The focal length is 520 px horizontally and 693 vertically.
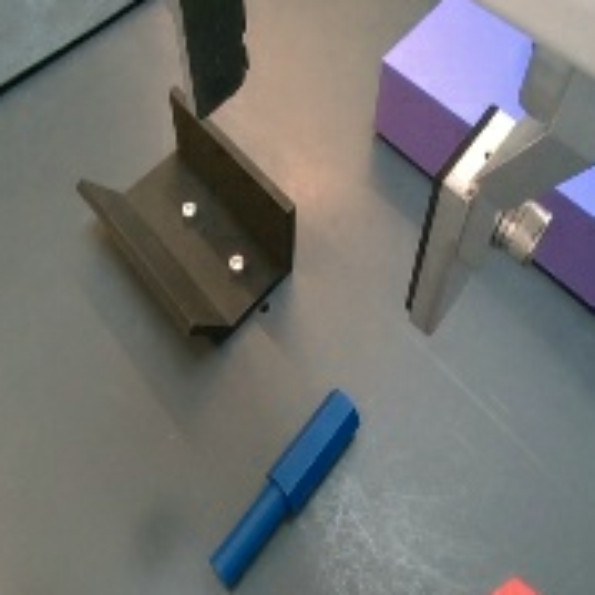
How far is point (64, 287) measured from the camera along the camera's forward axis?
1.138 ft

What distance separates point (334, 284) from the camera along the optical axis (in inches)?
13.96

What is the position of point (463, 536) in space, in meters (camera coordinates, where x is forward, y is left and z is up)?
(0.286, -0.091, -0.098)

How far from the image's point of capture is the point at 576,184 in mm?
325

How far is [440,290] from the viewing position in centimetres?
12.5

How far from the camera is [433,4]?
0.495 m

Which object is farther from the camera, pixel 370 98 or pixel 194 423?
pixel 370 98

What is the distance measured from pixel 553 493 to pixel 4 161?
419 mm

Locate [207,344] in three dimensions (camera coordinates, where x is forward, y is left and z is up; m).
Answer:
(0.332, 0.057, -0.022)

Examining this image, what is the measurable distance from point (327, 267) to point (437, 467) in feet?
0.401

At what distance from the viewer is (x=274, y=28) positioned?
0.473 metres

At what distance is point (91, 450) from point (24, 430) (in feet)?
0.140

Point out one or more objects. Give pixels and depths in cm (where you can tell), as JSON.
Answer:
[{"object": "purple slab", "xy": [503, 94]}, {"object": "fixture", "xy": [197, 240], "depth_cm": 35.8}]

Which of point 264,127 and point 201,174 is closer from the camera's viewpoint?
point 201,174

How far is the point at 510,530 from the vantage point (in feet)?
0.944

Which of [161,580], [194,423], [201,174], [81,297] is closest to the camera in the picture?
[161,580]

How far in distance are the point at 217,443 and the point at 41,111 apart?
0.269m

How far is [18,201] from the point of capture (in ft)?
1.241
